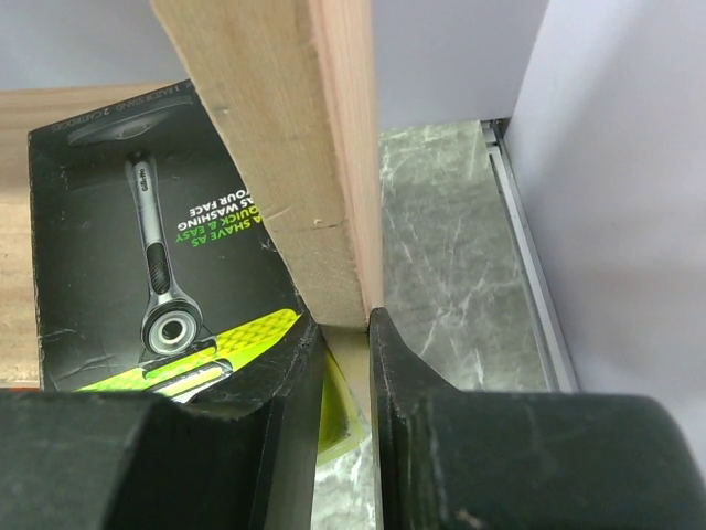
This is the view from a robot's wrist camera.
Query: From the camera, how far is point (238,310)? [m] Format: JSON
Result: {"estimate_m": 0.157}
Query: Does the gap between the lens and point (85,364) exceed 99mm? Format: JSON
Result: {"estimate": true}
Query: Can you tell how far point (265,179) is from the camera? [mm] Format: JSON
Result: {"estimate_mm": 72}
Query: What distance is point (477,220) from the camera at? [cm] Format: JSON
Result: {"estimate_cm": 47.2}
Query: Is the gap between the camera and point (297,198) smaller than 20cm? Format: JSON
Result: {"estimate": true}
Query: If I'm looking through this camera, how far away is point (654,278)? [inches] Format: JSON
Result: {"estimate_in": 11.8}
